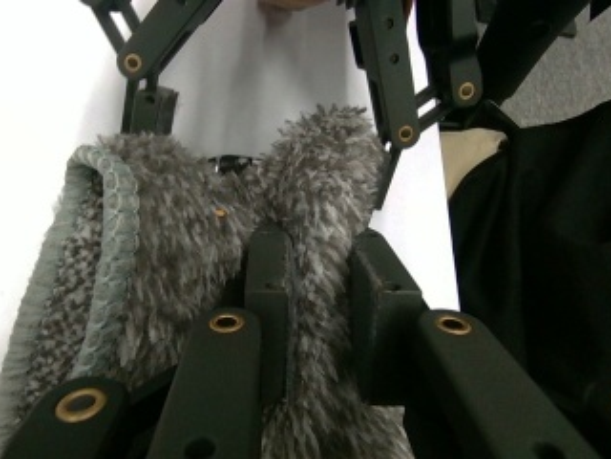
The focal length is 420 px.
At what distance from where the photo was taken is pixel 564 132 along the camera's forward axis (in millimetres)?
340

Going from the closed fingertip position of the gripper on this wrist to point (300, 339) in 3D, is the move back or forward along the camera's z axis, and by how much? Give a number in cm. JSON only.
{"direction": "back", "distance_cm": 2.9}

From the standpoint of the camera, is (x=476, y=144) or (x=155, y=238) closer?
(x=155, y=238)

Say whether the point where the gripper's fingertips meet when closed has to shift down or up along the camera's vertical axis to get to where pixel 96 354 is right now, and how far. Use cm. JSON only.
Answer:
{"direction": "down", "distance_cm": 1.9}

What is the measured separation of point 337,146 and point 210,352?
0.059 m

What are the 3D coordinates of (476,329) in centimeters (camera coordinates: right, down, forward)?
(2.8, 1.6, 7.0)

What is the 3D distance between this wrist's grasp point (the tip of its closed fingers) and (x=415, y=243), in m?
0.076

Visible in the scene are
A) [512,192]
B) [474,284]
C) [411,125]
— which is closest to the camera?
[411,125]

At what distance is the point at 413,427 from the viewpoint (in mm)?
73

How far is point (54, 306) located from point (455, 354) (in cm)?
8.1

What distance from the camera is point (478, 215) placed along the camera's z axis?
0.968ft

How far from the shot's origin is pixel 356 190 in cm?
9.8

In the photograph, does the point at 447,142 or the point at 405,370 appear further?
the point at 447,142

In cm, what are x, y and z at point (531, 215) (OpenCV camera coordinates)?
(14.1, -0.9, 26.9)

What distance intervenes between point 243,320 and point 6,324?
0.382 feet

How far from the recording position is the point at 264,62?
188mm

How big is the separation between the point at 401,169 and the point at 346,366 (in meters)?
0.119

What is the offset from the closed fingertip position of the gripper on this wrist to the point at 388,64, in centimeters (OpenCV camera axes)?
(2.3, -5.8, 1.3)

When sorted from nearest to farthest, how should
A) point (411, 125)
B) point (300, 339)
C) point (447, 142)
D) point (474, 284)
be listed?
1. point (300, 339)
2. point (411, 125)
3. point (474, 284)
4. point (447, 142)

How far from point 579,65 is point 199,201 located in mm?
1387

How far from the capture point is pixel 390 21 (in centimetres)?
12.5

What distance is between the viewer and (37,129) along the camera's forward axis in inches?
6.24

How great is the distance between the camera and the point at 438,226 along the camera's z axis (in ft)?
0.591

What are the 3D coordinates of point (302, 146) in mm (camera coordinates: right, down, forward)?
(-1, -21, 104)

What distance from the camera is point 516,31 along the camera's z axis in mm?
373

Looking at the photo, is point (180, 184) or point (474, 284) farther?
point (474, 284)
